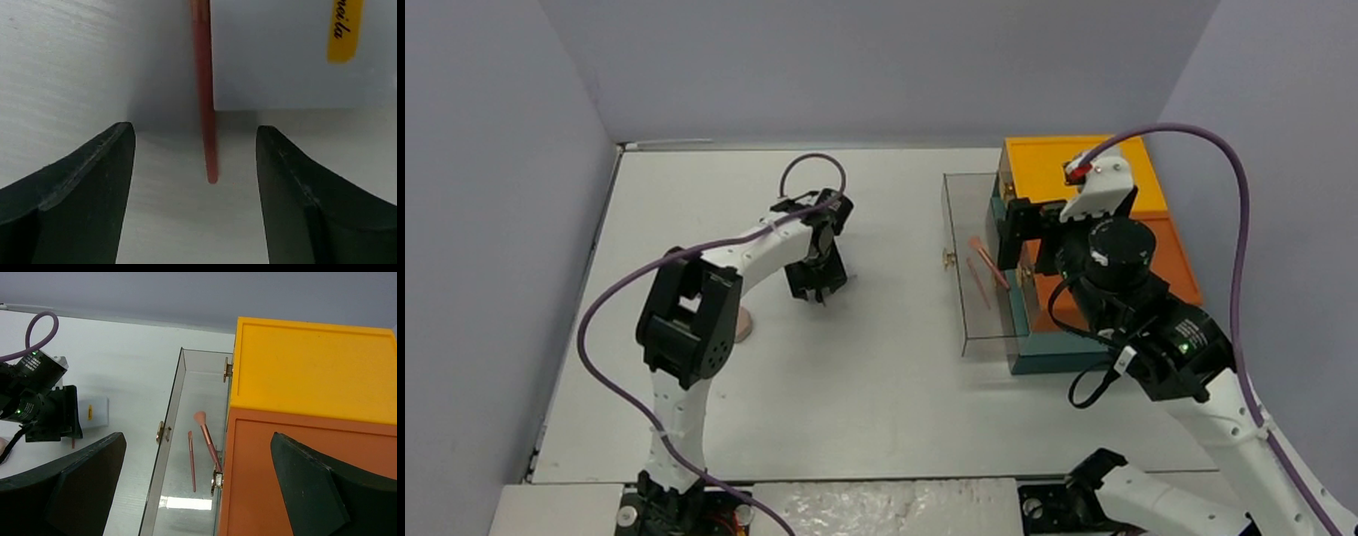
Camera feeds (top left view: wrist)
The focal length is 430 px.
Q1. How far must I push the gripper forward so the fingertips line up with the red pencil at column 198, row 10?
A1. ~16 millimeters.

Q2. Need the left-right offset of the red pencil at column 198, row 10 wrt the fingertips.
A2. Right 2 millimeters.

